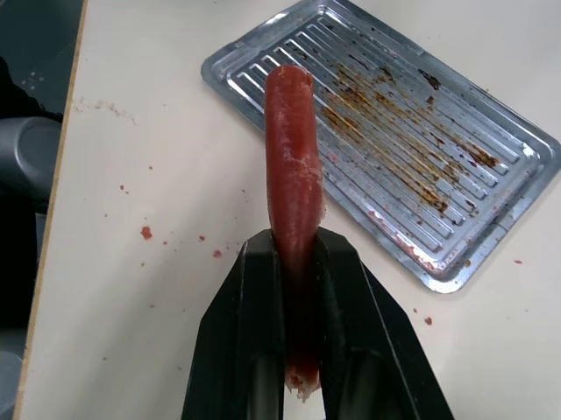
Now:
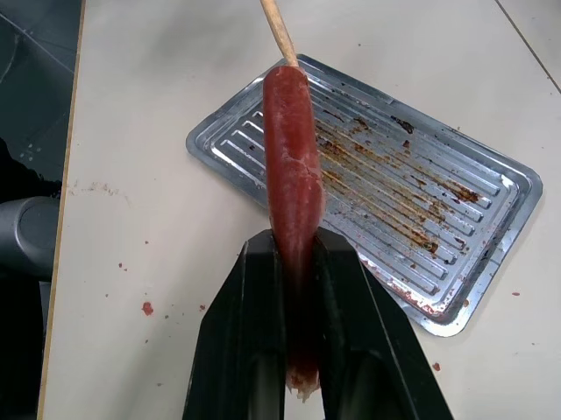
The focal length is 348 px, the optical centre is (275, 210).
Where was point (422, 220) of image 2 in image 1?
[436, 178]
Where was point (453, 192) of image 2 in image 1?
[471, 154]
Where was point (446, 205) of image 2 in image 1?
[462, 166]
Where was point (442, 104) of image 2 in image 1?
[473, 63]
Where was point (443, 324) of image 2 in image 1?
[442, 281]
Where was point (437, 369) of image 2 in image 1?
[429, 324]
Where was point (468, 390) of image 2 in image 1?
[456, 346]
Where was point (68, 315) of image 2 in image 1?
[66, 231]
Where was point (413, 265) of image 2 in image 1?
[419, 222]
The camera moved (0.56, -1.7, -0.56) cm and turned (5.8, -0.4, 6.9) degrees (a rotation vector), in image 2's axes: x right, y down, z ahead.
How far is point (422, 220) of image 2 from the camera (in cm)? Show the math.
In image 1: (436, 178)
Lens distortion: small
With the camera's turn undone = (436, 178) rotated by (-5.8, 0.4, -6.9) degrees = (435, 194)
Disparity in y = 194 − 220 = -26 px
Pixels from centre = 194 − 210 = -16 px
Depth = (focal length × move down − pixels from centre × move ahead) / disparity = (348 × (-1.7) − (-16) × (-0.56)) / (-26) = (-591.6 − 8.96) / (-26) = -600.56 / (-26) = 23.1 cm
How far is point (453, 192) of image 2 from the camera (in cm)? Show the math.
In image 1: (471, 154)
Lens distortion: small
With the camera's turn undone = (471, 154) rotated by (-5.8, 0.4, -6.9) degrees = (465, 167)
Disparity in y = 167 − 192 = -25 px
Pixels from centre = 167 − 210 = -43 px
Depth = (focal length × move down − pixels from centre × move ahead) / disparity = (348 × (-1.7) − (-43) × (-0.56)) / (-25) = (-591.6 − 24.08) / (-25) = -615.68 / (-25) = 24.6 cm
